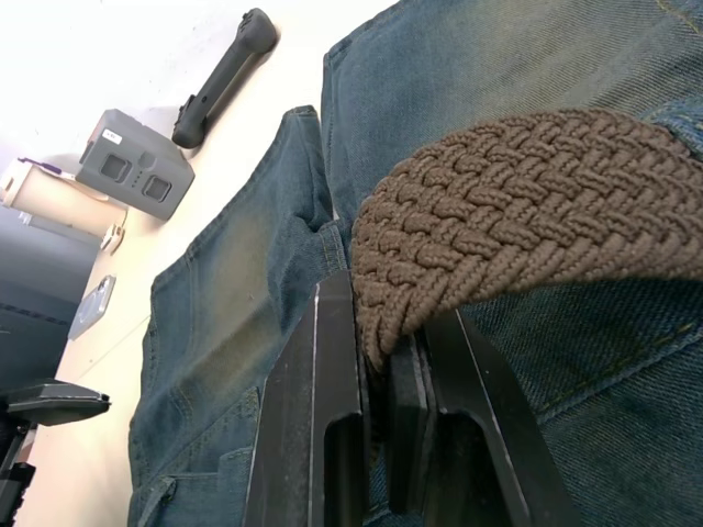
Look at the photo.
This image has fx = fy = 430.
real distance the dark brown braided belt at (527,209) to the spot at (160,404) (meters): 0.363
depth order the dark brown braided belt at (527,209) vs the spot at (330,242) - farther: spot at (330,242)
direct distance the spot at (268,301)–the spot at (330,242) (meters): 0.075
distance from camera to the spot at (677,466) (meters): 0.100
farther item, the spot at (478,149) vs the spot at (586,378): spot at (586,378)
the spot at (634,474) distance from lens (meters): 0.105
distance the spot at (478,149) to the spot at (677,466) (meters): 0.094
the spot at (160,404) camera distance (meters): 0.350
